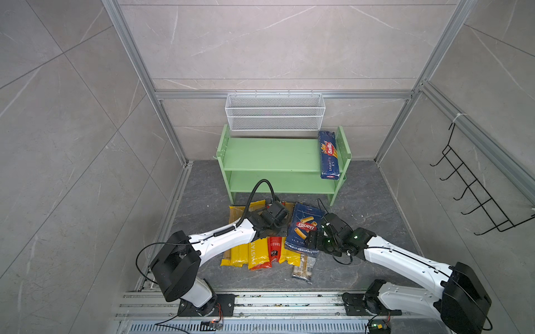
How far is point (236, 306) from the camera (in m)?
0.762
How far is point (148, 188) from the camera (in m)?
0.892
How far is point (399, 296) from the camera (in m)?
0.576
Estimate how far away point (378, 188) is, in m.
1.111
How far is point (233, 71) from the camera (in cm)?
86.7
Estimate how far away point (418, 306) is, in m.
0.523
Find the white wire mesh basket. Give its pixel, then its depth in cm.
(241, 115), 95.2 cm
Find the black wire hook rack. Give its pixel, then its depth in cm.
(475, 188), 68.6 cm
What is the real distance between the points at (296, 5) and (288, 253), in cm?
91.9
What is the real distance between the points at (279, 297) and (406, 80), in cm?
107.0
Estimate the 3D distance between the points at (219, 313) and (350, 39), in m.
1.132
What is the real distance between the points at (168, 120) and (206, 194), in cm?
42.3
